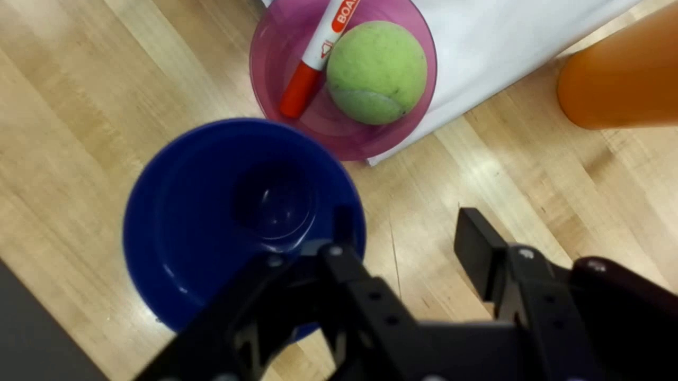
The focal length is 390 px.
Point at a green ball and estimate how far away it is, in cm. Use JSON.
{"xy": [377, 66], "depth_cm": 22.8}
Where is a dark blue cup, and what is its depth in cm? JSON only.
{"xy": [257, 191], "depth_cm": 26.9}
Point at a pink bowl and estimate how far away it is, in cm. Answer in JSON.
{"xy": [356, 141], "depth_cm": 26.4}
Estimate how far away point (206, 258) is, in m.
0.200
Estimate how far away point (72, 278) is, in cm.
29.5
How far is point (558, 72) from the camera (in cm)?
30.6
